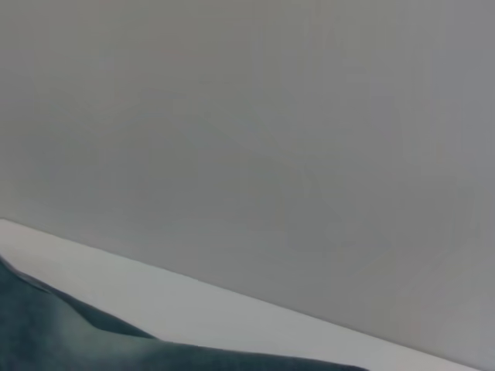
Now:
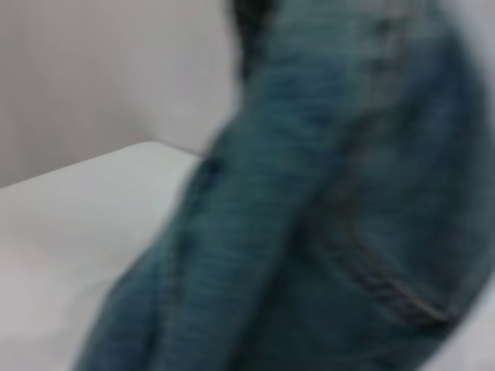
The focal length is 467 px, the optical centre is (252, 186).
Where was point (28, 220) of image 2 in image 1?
out of view
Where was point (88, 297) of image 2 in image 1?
out of view
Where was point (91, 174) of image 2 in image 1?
out of view
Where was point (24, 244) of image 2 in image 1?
out of view
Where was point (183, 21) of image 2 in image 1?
out of view
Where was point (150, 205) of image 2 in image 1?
out of view
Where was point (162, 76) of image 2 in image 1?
out of view
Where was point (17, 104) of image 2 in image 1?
out of view
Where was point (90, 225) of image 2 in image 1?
out of view
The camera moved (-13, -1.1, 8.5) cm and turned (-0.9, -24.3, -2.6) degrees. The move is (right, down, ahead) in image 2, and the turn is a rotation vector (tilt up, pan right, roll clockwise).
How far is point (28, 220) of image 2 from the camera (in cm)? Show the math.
Match in image 1: out of view, so can't triangulate
Depth by eye ~ 53.0 cm
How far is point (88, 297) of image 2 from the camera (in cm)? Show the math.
Match in image 1: out of view, so can't triangulate
Depth by eye ~ 39.2 cm
